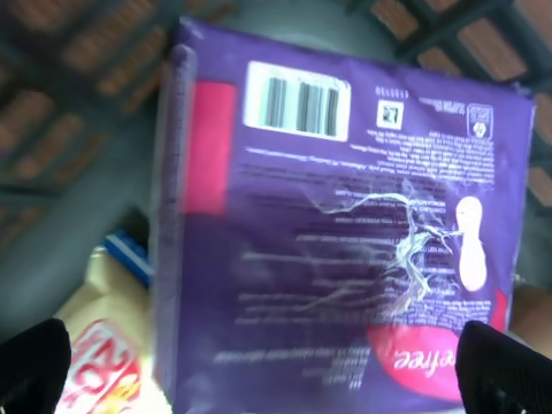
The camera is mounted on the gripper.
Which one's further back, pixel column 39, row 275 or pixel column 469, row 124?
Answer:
Pixel column 39, row 275
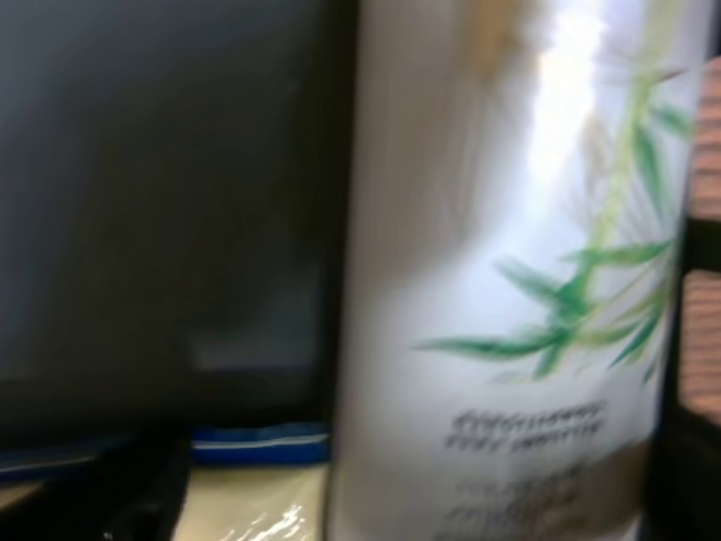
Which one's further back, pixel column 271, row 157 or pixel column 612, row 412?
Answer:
Pixel column 271, row 157
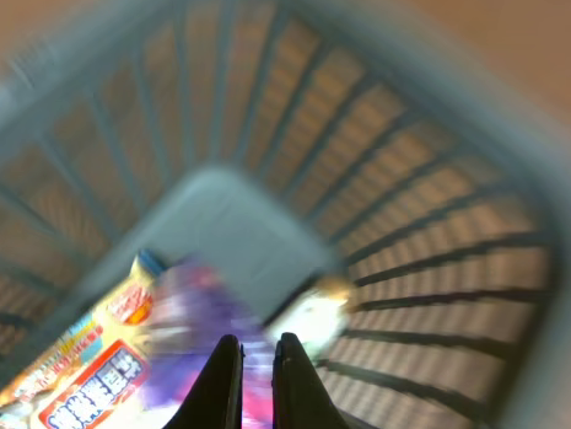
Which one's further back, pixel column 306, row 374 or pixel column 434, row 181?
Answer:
Pixel column 434, row 181
